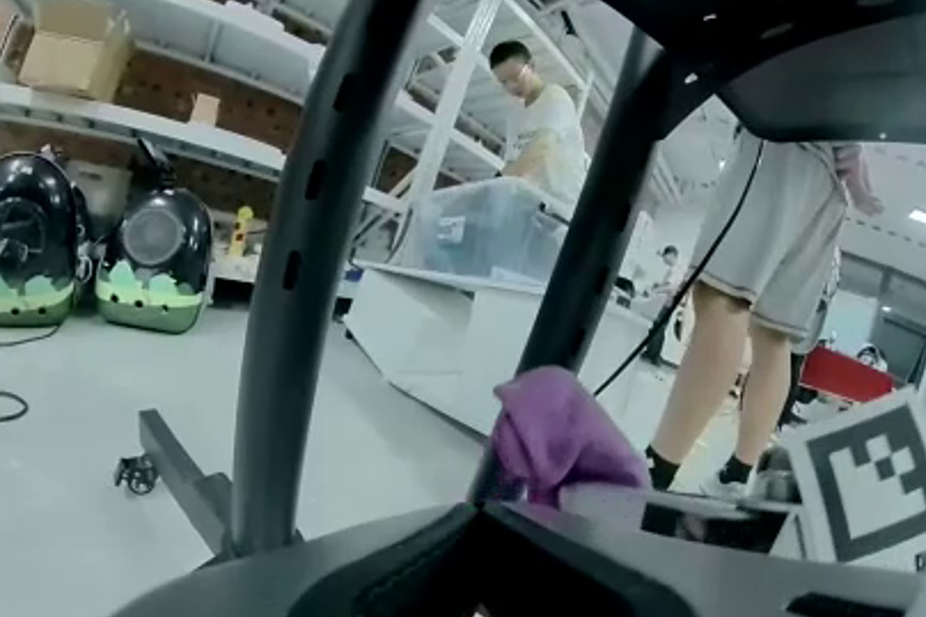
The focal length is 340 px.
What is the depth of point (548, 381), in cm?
20.8
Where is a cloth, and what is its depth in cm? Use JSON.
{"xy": [564, 439], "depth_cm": 19.0}
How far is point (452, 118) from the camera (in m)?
1.456
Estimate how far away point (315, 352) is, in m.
0.201
